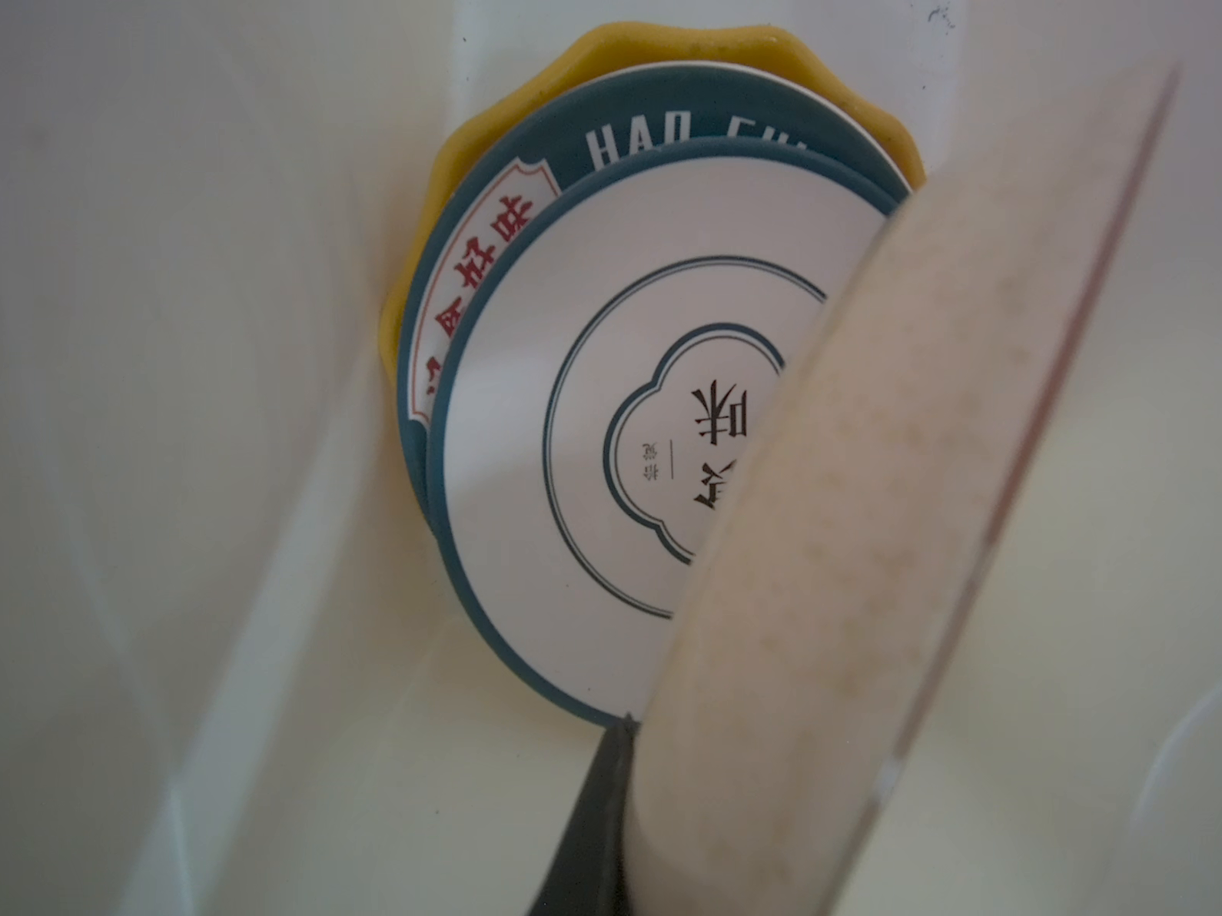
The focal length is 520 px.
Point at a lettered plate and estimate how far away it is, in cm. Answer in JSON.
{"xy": [639, 318], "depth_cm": 15.6}
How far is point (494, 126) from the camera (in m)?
0.140
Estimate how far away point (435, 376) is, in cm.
14.6
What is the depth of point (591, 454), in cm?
16.4
